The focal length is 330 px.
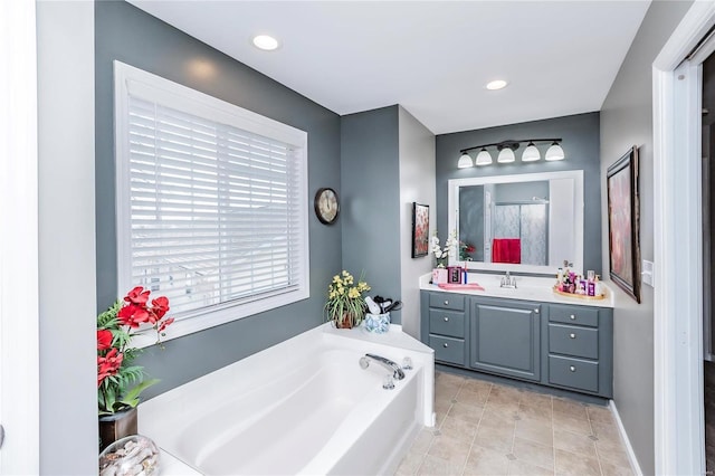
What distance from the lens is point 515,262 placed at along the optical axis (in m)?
3.53

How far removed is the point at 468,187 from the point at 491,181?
24 centimetres

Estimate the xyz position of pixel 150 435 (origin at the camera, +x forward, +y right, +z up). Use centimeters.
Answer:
(161, -102, -97)

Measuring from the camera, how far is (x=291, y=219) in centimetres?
267

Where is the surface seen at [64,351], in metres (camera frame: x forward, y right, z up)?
(0.78, -0.70, -0.27)

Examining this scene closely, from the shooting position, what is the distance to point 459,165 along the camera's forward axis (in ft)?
12.1

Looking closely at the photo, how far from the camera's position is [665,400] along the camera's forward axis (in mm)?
1451

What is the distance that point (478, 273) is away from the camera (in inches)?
146

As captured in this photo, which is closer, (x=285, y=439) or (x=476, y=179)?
(x=285, y=439)

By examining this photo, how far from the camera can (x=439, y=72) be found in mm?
2342

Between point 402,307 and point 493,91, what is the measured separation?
1.99 m

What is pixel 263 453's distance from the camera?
1.99 meters

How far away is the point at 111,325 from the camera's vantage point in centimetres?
135

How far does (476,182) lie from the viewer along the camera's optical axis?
3.66 metres

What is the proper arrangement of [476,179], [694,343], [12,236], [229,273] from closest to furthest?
1. [12,236]
2. [694,343]
3. [229,273]
4. [476,179]

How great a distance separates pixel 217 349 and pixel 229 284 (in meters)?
0.40

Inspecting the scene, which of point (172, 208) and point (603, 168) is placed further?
point (603, 168)

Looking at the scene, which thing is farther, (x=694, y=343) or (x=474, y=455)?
(x=474, y=455)

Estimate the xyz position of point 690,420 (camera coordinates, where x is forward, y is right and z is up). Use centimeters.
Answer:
(140, 144, -79)

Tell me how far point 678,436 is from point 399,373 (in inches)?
53.6

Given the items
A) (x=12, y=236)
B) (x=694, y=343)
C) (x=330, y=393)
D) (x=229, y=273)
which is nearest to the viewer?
(x=12, y=236)

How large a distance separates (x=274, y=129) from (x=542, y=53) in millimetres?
1875

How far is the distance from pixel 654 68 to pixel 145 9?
97.4 inches
